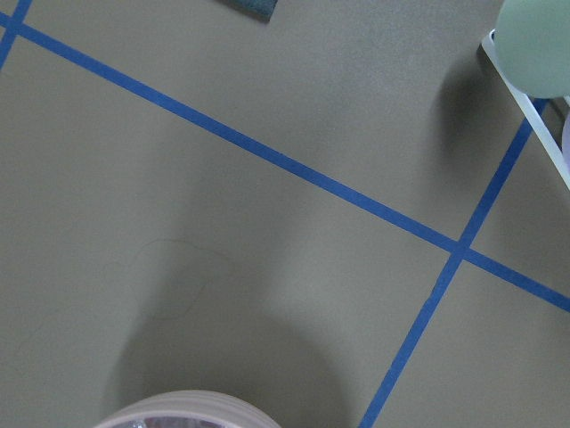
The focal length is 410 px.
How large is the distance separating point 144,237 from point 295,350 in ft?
0.50

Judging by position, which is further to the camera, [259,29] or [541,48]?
[259,29]

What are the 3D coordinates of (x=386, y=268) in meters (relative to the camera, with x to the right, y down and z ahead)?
(0.080, 0.044, 0.327)

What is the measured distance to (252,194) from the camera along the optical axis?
329 millimetres

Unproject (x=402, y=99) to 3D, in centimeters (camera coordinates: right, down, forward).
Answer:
(9.0, -8.8, 32.0)

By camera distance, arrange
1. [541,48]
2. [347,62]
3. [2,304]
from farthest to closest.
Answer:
[2,304] > [347,62] > [541,48]

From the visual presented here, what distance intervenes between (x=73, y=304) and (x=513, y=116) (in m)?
0.38

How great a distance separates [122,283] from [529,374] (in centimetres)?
33.5

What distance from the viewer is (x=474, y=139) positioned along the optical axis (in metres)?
0.32

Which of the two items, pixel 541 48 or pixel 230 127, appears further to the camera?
pixel 230 127

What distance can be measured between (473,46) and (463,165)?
3.58 inches

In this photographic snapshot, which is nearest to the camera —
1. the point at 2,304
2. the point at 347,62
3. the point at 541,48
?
the point at 541,48

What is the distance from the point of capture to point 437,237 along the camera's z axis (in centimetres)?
32.4

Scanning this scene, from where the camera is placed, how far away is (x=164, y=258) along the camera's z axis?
334mm

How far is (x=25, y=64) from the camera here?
0.33m

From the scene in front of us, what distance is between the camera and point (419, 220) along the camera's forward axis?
0.32 m

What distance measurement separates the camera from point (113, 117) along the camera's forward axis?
0.33m

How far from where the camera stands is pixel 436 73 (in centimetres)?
31.8

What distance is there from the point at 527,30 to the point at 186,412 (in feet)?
0.96

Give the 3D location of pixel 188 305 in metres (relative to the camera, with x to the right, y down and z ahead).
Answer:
(-0.080, 0.075, 0.335)

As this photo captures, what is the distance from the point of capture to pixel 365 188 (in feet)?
1.06

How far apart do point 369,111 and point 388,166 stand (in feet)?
0.15
